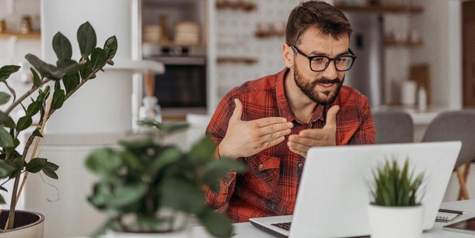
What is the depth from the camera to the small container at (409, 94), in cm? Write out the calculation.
Opposite edges: (409, 80), (408, 106)
Real size parallel to the image plane: about 32.7 cm
Size in pixels = sqrt((409 - 408)^2 + (106 - 80)^2) = 26 px
Focal length: about 550 px
Distance from the camera = focal length * real size / size in pixels = 550 * 32.7 / 26 = 691.7 cm
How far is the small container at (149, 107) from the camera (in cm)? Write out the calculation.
Opposite edges: (152, 96), (152, 120)
Real size parallel to the image plane: about 16.6 cm
Size in pixels = 120 - 96 = 24 px
Distance from the camera = focal length * real size / size in pixels = 550 * 16.6 / 24 = 380.4 cm
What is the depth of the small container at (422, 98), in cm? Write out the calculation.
Opposite edges: (422, 86), (422, 111)
Real size parallel to the image plane: about 27.0 cm
Size in pixels = 111 - 86 = 25 px
Distance from the camera = focal length * real size / size in pixels = 550 * 27.0 / 25 = 594.0 cm
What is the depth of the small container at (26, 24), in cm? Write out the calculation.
Opposite edges: (26, 14), (26, 34)
Real size parallel to the image plane: about 19.2 cm
Size in pixels = 34 - 14 = 20 px
Distance from the camera = focal length * real size / size in pixels = 550 * 19.2 / 20 = 528.0 cm
